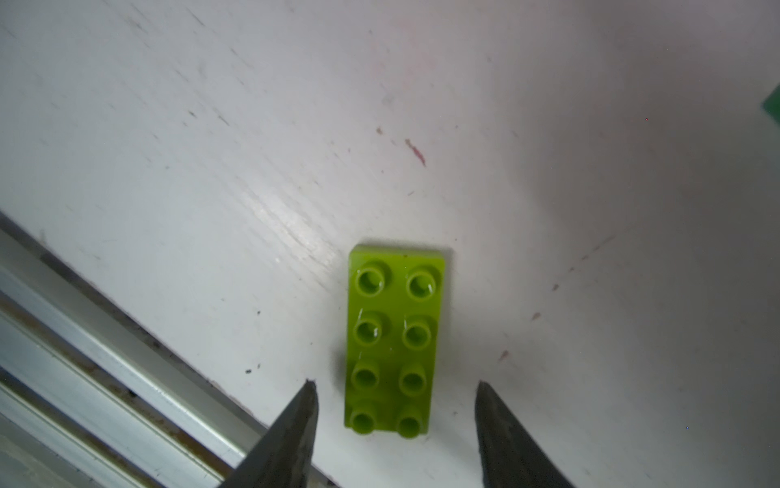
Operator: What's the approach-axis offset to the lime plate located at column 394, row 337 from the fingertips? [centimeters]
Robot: 0.8
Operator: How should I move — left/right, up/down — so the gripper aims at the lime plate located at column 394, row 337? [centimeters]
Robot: 0.1 to the right, 1.8 up
